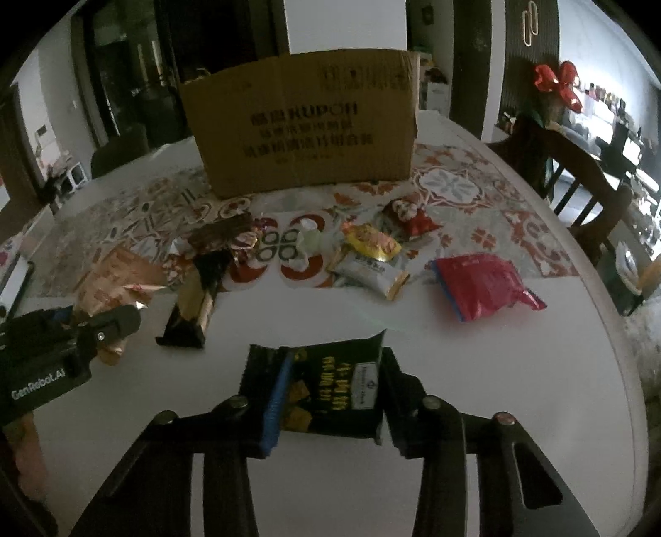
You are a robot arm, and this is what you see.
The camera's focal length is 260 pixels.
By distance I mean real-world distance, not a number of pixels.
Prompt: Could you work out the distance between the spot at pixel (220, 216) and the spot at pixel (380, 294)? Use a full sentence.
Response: Between the spot at pixel (220, 216) and the spot at pixel (380, 294), the distance is 19.4 cm.

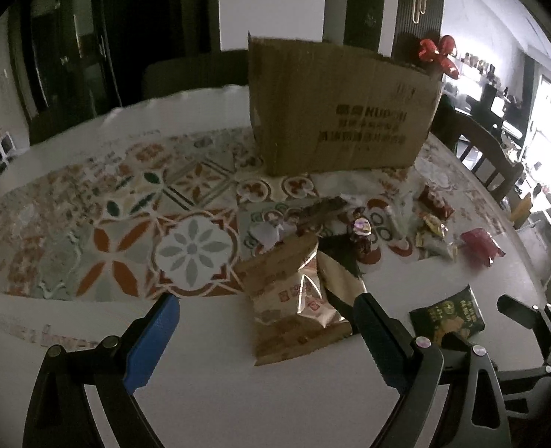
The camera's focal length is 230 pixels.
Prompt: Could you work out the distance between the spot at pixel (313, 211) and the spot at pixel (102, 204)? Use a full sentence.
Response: Between the spot at pixel (313, 211) and the spot at pixel (102, 204), the distance is 26.3 cm.

